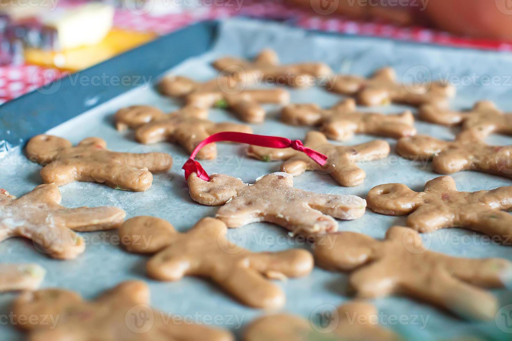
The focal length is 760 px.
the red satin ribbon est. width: 5 millimetres
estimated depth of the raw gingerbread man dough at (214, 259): 323 millimetres
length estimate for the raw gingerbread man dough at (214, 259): 82 millimetres
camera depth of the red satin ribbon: 401 millimetres
